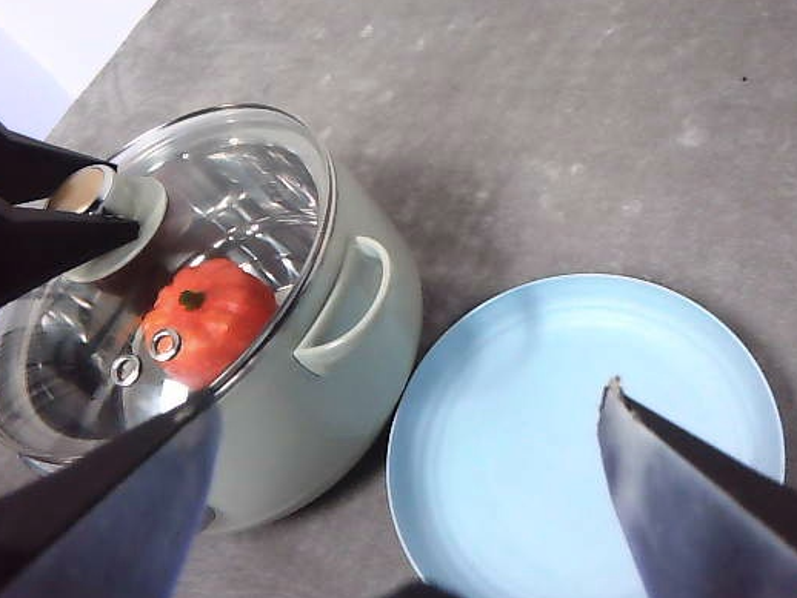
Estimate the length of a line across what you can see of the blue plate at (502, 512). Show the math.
True size ≈ 19.1 cm
Edge pixels: (463, 597), (691, 303)
Apparent size = √((691 - 463)² + (597 - 303)²) = 372 px
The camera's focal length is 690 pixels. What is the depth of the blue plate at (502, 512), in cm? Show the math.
Depth = focal length · true size / apparent size = 690 · 19.1 / 372 = 35.4 cm
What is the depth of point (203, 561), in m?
0.090
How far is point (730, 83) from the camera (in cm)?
46.7
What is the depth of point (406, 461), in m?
0.392
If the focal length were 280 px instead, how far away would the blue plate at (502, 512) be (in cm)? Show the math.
Depth = focal length · true size / apparent size = 280 · 19.1 / 372 = 14.4 cm
